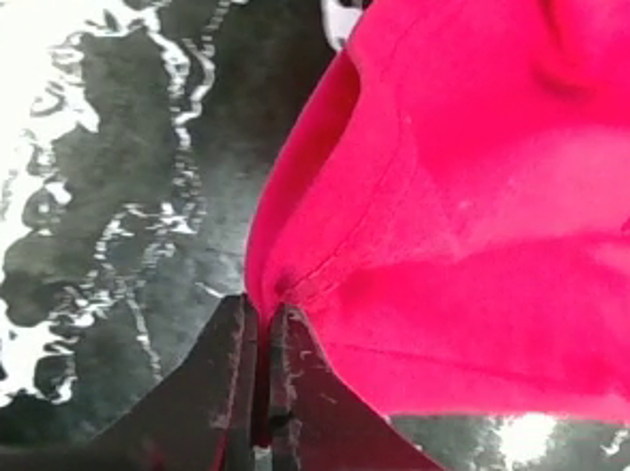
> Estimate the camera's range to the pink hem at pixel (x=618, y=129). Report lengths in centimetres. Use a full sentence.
Seen from the camera, the pink hem at pixel (x=618, y=129) lies at a depth of 24.7 centimetres.
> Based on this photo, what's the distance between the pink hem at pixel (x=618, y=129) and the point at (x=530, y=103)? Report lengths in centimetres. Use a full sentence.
The distance of the pink hem at pixel (x=618, y=129) from the point at (x=530, y=103) is about 2.7 centimetres.
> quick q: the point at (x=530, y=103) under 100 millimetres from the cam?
Nope.
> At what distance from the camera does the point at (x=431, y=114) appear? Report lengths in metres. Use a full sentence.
Looking through the camera, the point at (x=431, y=114) is about 0.244 metres away.
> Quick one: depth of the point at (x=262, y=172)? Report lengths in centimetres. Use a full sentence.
Seen from the camera, the point at (x=262, y=172) lies at a depth of 26.9 centimetres.
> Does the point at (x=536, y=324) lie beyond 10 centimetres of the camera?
Yep.
